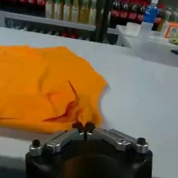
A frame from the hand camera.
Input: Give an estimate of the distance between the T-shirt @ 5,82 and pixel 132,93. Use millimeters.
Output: Best guess: 289 mm.
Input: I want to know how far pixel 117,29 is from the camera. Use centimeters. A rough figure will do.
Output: 114 cm or so.
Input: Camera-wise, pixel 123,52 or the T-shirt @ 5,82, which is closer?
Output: Should be the T-shirt @ 5,82.
